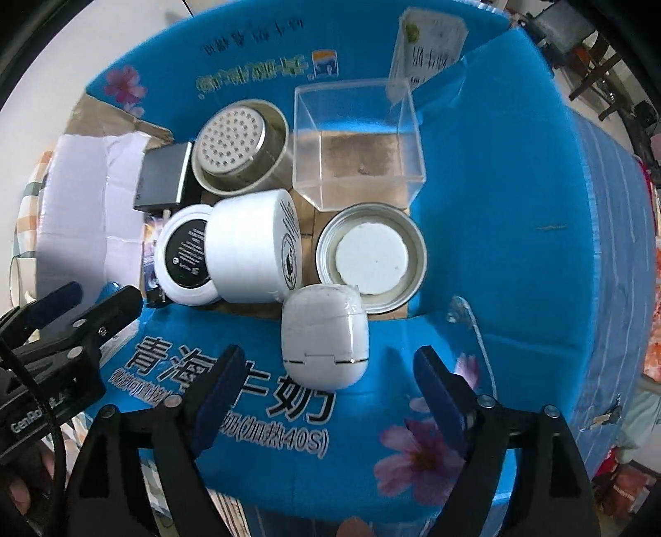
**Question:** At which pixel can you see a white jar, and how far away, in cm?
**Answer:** 252,245, 11.7 centimetres

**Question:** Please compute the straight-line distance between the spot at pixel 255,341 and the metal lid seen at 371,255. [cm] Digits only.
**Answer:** 9.3

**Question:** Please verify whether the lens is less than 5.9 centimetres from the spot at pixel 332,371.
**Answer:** no

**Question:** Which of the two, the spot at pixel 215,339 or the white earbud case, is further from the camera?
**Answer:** spot at pixel 215,339

